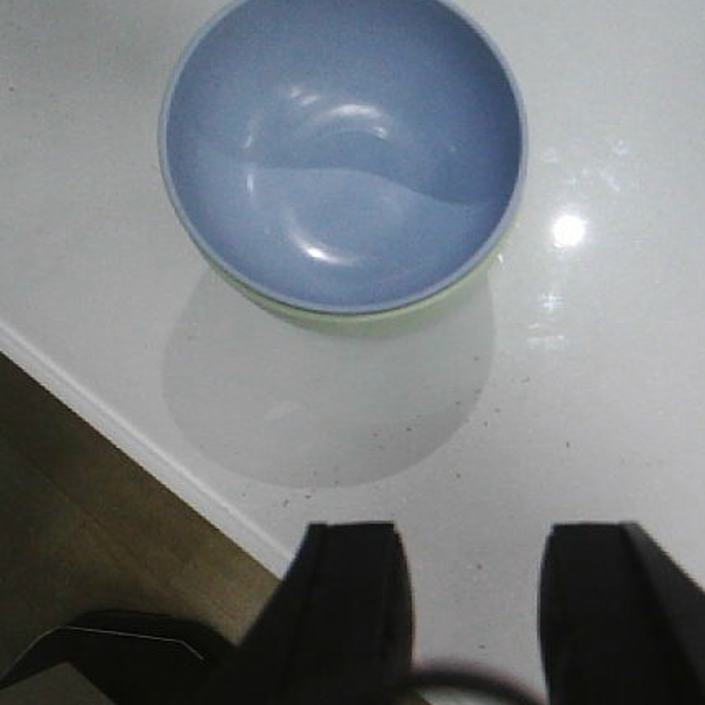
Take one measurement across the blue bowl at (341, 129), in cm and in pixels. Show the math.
Physical span: about 13.3 cm
Edges: (162, 154), (522, 154)
Span in the image = 522 - 162 = 360 px
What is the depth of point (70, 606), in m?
1.006
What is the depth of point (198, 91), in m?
0.309
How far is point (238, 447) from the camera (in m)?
0.332
